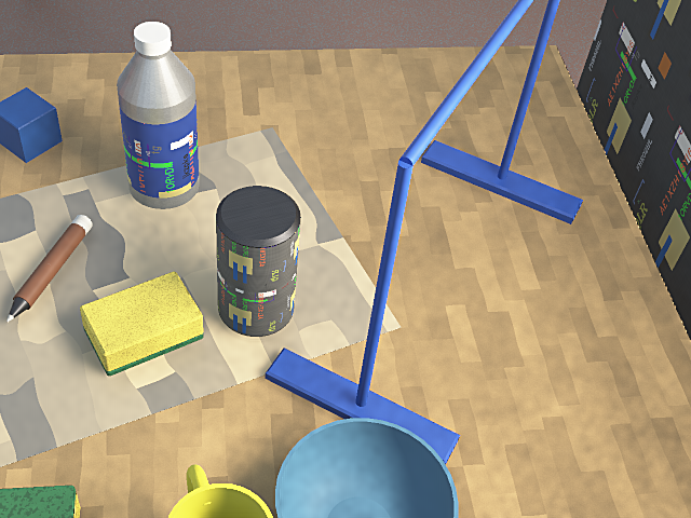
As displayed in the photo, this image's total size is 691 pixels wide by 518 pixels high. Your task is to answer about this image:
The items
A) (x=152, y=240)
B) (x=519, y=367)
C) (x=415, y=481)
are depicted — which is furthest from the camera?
(x=152, y=240)

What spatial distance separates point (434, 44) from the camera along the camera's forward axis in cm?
245.1

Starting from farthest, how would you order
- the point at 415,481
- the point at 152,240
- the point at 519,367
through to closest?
the point at 152,240
the point at 519,367
the point at 415,481

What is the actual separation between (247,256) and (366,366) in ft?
0.402

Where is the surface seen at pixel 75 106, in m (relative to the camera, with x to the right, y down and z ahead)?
(-0.283, -0.160, 0.970)

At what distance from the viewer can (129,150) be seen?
0.842m

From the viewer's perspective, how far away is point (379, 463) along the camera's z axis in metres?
0.707

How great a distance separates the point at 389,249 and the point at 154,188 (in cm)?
33.4

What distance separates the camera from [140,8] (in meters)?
2.452

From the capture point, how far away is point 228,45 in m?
2.376

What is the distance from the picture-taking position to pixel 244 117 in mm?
981

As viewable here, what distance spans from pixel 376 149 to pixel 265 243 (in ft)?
0.962

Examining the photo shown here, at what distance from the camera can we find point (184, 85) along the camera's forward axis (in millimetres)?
801

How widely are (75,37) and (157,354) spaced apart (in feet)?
5.853

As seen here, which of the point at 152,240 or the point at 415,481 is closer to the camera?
the point at 415,481

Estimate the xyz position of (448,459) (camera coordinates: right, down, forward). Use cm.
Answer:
(8.0, 15.6, 73.6)

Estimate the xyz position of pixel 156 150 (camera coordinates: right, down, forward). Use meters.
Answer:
(-0.168, -0.096, 0.827)

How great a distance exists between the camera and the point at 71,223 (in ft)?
2.759

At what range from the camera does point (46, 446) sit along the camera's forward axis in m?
0.710

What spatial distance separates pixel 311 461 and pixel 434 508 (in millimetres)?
95

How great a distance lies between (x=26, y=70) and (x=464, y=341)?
1.830ft
